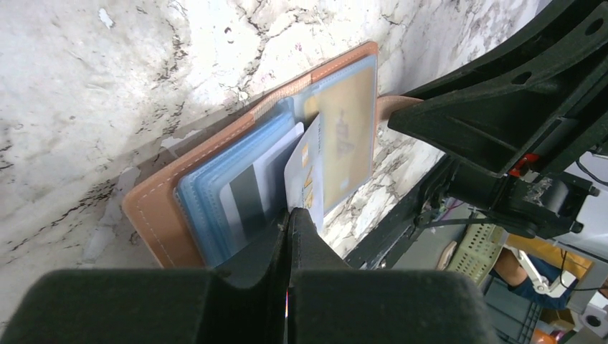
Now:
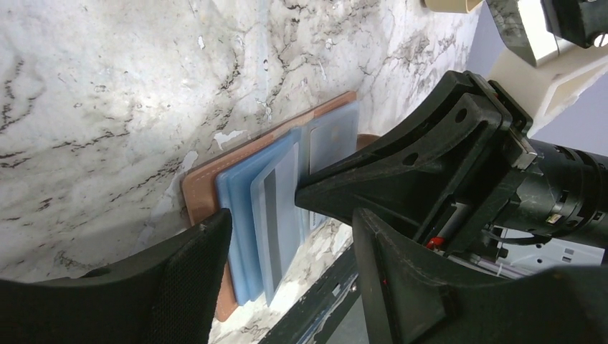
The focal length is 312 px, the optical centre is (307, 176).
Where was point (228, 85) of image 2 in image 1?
[169, 73]
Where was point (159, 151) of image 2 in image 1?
[74, 177]
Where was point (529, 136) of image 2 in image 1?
out of view
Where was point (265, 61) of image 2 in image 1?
[227, 29]
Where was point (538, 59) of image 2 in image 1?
out of view
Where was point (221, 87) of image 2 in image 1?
[159, 78]
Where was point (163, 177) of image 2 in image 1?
[91, 206]
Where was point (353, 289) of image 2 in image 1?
[383, 265]
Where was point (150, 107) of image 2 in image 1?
[40, 125]
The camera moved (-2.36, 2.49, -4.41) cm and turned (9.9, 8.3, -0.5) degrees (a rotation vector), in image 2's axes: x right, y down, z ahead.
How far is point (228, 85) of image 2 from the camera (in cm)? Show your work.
In image 1: (169, 73)
Lens distortion: small
With the camera's turn undone = (169, 73) rotated by (-9.9, -8.3, 0.5) degrees = (119, 123)
Shift in x = 119 - 228 = -109 px
Pixels from centre = 119 - 307 = -188 px
Depth = (focal length * move right - pixels from centre * move ahead) / shift = (312 * (-2.36) - (-188) * (-4.41)) / (-109) = (-736.32 - 829.08) / (-109) = -1565.4 / (-109) = 14.4 cm
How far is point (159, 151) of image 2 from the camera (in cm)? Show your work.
In image 1: (74, 177)
Lens distortion: small
With the camera's turn undone = (74, 177) rotated by (-9.9, -8.3, 0.5) degrees = (-11, 233)
Shift in x = -11 - 159 = -170 px
Pixels from centre = -11 - 307 = -318 px
Depth = (focal length * move right - pixels from centre * move ahead) / shift = (312 * (-2.36) - (-318) * (-4.41)) / (-170) = (-736.32 - 1402.38) / (-170) = -2138.7 / (-170) = 12.6 cm
